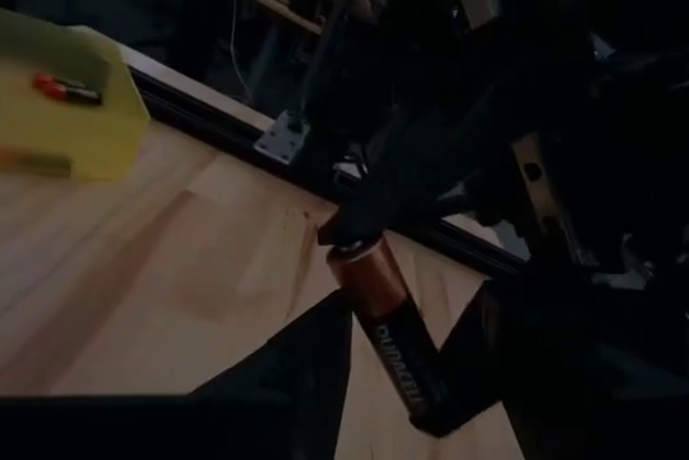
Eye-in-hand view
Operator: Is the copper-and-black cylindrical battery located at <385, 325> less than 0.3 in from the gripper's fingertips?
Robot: No
